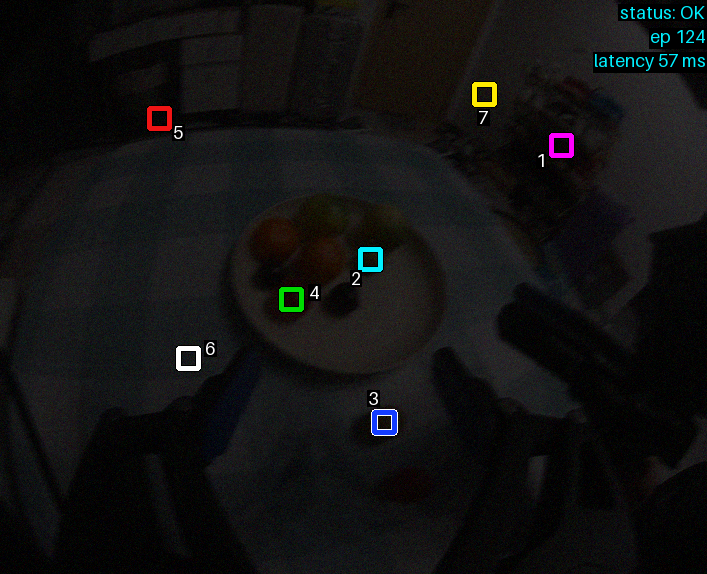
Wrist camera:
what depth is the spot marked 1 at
approx. 1.179 m

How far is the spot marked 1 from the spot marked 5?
approx. 2.606 m

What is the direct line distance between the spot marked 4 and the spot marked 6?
approx. 0.107 m

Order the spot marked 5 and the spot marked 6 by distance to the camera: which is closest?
the spot marked 6

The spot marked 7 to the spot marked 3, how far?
approx. 2.773 m

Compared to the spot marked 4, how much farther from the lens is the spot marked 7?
approx. 1.637 m

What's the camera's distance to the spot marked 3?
approx. 0.183 m

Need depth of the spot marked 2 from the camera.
approx. 0.284 m

